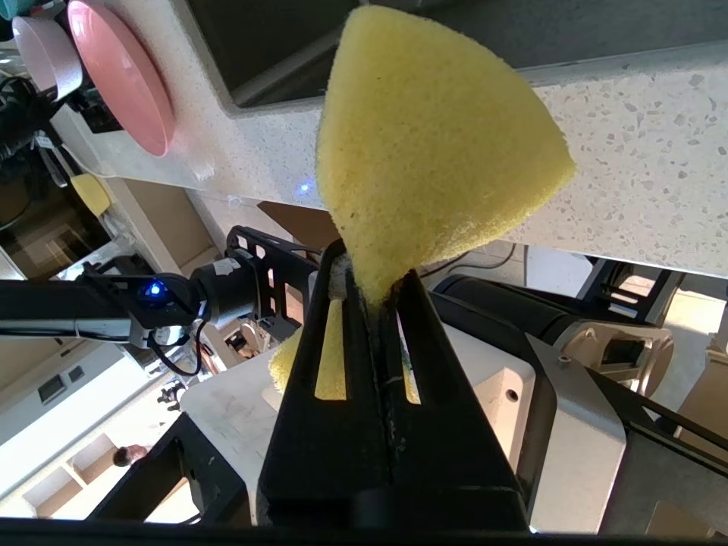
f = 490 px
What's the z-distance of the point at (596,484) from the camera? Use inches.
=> 15.4 in
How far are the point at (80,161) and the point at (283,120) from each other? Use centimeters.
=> 99.8 cm
